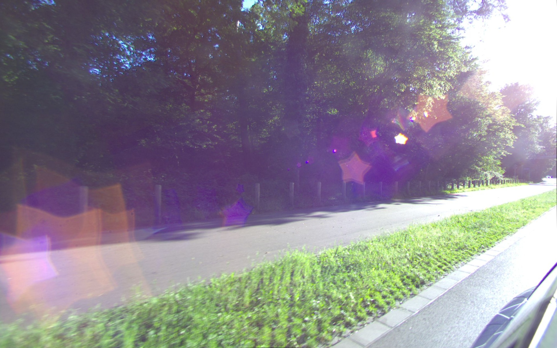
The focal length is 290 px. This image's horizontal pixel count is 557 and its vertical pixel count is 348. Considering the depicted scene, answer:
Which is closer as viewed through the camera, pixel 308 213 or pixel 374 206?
pixel 308 213

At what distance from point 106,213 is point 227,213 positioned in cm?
312

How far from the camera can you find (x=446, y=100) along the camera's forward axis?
70.7 feet

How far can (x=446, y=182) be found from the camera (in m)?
21.4

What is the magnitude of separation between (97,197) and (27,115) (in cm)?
237

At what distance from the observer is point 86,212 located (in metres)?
6.51

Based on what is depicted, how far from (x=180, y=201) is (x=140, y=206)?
1306 millimetres

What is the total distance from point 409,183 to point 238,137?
1595 centimetres

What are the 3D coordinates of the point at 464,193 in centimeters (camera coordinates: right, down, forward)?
(1297, 153, 1971)

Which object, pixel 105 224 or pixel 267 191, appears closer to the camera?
pixel 105 224

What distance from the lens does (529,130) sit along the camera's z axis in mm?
62238

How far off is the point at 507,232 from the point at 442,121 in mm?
14190

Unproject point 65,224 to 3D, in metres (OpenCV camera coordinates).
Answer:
(-4.59, 1.13, 6.31)

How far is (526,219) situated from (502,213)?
920 millimetres

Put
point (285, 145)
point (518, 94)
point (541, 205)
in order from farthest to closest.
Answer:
point (518, 94) > point (541, 205) > point (285, 145)

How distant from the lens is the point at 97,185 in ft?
26.2

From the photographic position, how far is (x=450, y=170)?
28.9 m

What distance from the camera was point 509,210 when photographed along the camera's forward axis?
11.0 meters

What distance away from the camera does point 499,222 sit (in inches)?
335

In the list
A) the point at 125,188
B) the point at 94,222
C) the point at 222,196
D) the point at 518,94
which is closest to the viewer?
the point at 94,222

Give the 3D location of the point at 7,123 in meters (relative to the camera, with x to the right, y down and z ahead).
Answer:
(-8.93, -1.52, 9.63)

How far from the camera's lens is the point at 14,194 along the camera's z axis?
662 centimetres
